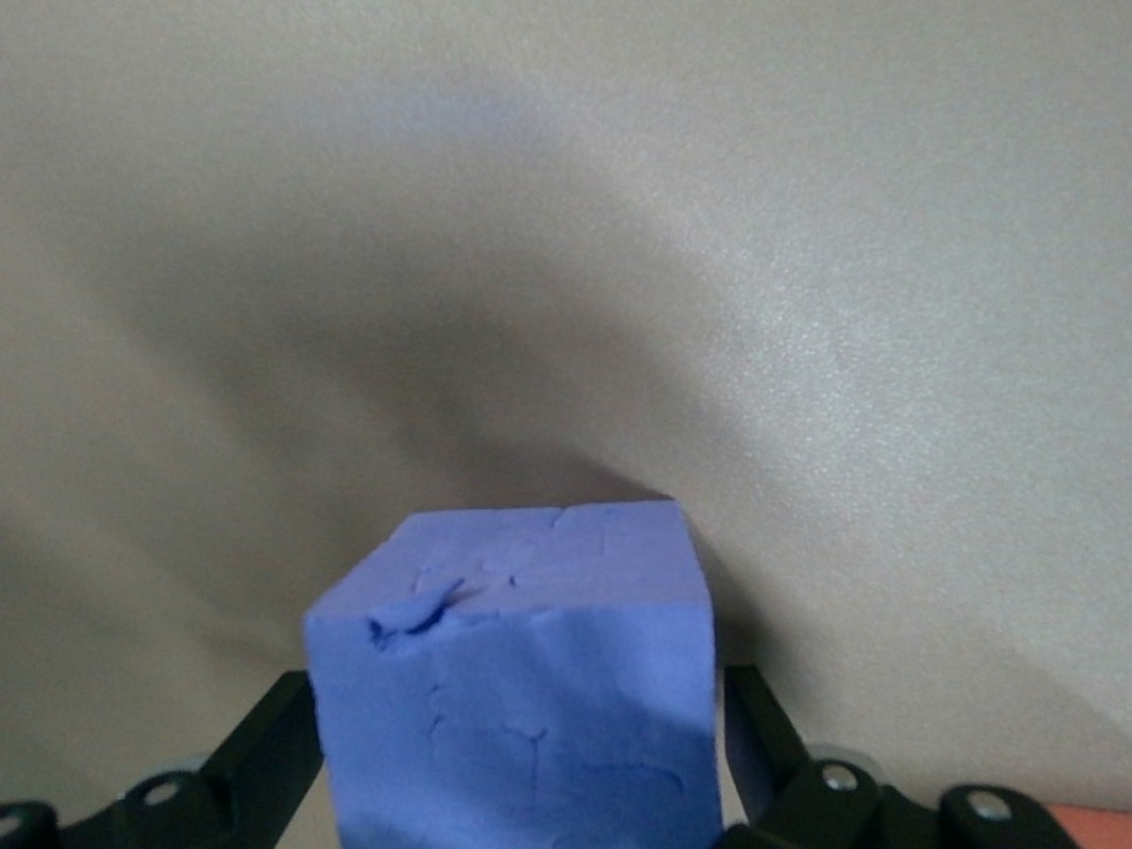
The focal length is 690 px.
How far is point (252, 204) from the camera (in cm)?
15.1
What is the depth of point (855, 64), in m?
0.135
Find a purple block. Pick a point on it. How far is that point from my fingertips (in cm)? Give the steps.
Where the fingertips would meet: at (525, 676), depth ~ 16.4 cm
Purple block: at (513, 662), depth ~ 9.9 cm
Ahead = object depth - fingertip depth = 9.9 - 16.4 = -6.5 cm
Right of the fingertips ~ 0.3 cm
Down from the fingertips ~ -2.6 cm
Straight-line distance = sqrt(ahead**2 + right**2 + down**2) = sqrt((-6.5)**2 + 0.3**2 + (-2.6)**2) = 7.0 cm
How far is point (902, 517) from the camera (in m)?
0.148
